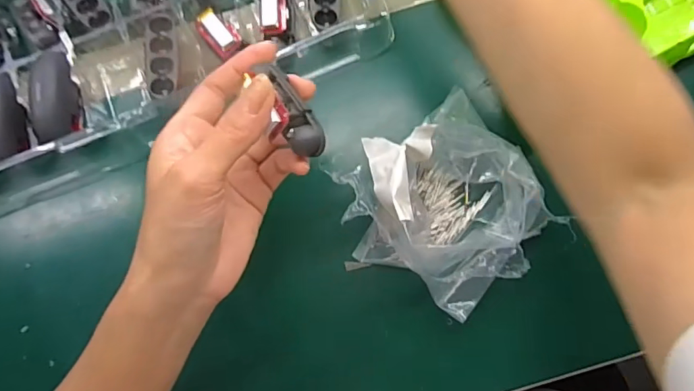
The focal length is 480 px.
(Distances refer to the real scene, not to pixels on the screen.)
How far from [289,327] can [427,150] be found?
0.160m

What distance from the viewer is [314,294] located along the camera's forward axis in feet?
1.163

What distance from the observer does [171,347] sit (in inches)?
10.72

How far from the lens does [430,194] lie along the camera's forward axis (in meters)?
0.362

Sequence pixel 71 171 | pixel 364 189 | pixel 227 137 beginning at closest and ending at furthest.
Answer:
pixel 227 137 → pixel 364 189 → pixel 71 171

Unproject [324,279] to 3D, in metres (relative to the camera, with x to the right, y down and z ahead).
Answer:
(-0.017, 0.062, 0.356)

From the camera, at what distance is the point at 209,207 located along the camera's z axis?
0.244 m

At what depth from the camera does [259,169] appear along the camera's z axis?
30.1cm

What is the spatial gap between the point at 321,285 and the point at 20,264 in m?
0.231

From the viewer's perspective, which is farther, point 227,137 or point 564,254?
point 564,254

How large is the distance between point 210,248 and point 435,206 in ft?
0.575

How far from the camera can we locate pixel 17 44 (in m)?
0.390

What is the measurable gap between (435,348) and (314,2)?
0.885 feet

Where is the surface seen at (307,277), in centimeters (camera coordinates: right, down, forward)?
(-2.9, 6.1, 35.6)

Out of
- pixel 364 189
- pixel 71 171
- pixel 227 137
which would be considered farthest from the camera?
pixel 71 171

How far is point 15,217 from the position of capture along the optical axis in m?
0.377

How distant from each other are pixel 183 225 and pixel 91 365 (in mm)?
99

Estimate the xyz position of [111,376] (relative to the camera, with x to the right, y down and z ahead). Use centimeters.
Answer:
(-12.5, 9.6, 25.7)

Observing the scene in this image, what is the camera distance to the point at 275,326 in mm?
349

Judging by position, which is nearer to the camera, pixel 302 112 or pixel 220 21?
pixel 302 112

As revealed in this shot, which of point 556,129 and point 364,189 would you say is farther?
point 364,189

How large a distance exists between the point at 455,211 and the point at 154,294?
0.705 feet

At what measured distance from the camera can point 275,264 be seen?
35.7 cm
